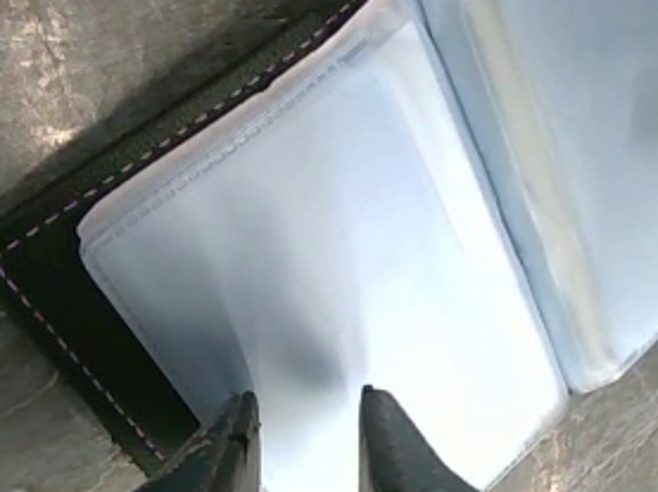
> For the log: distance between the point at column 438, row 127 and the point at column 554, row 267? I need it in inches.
Around 1.5 inches, point to point.
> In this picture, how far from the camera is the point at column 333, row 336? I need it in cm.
Estimated at 15.2 centimetres.
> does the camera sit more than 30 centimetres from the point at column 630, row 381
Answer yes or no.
no
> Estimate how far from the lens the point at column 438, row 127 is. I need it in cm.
Close to 15.0 centimetres.
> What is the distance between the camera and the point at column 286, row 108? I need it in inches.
It's roughly 5.3 inches from the lens.
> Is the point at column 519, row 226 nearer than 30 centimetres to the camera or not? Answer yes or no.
yes
